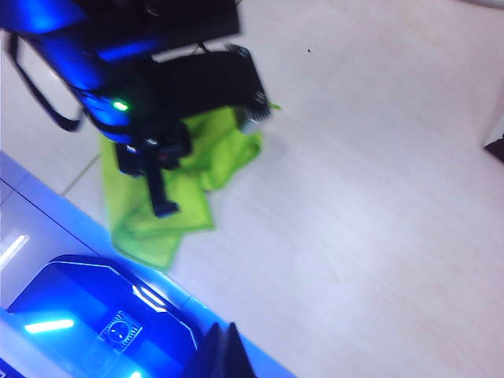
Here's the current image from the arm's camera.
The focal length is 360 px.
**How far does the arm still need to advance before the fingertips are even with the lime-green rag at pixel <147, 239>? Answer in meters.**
0.207 meters

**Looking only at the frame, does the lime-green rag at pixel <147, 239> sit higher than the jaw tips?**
yes

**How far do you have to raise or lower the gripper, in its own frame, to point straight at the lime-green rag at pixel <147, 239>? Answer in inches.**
down by 5.7 inches

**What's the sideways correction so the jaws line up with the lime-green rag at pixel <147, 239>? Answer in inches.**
left by 4.0 inches

